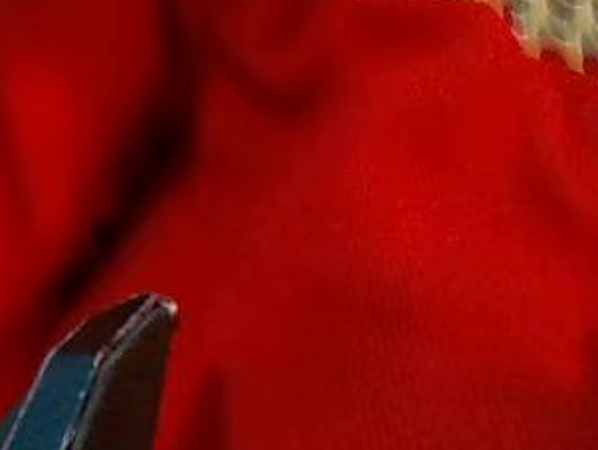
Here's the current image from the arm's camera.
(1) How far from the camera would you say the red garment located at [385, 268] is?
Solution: Around 11.6cm.
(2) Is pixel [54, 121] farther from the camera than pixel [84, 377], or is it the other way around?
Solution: Pixel [54, 121] is deeper.
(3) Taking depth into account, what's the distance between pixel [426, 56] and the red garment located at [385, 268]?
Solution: 4.7cm
